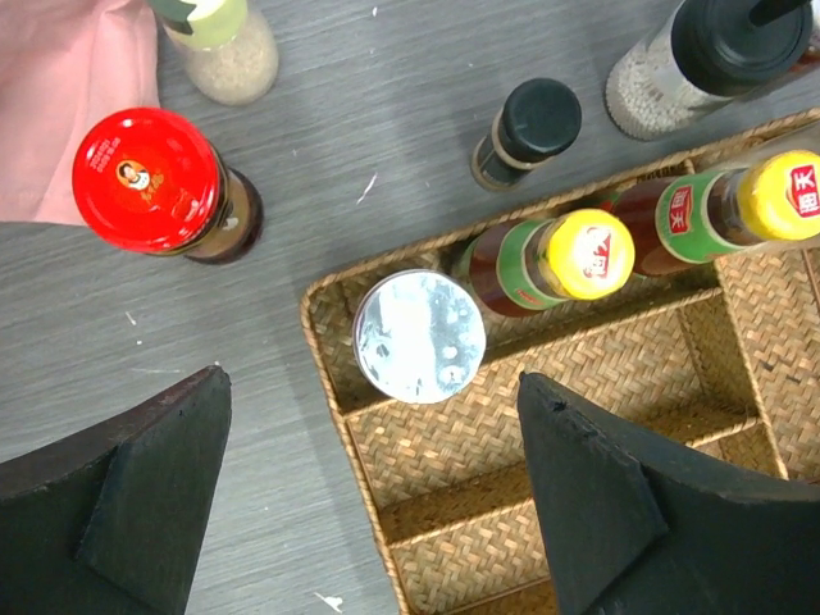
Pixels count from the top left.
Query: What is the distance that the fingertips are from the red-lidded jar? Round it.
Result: 15 cm
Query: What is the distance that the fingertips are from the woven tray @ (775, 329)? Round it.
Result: 38 cm
